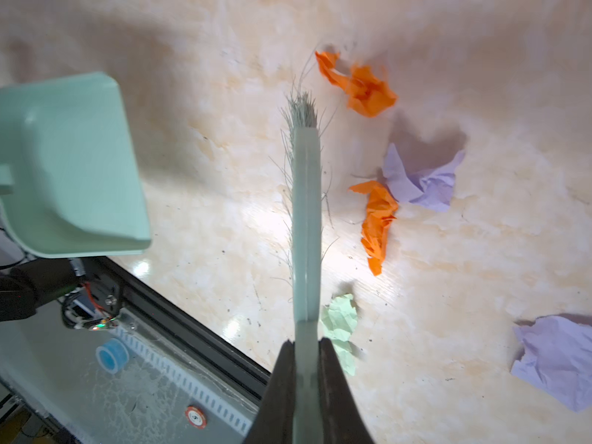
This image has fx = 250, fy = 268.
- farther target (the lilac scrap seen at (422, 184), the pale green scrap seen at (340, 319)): pale green scrap
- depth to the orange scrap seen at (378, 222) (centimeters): 22
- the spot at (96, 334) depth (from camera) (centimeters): 46
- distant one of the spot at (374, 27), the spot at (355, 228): spot at (355, 228)
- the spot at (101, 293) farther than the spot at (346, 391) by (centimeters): 34
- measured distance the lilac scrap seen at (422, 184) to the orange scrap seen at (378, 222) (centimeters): 5
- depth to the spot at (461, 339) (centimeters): 23
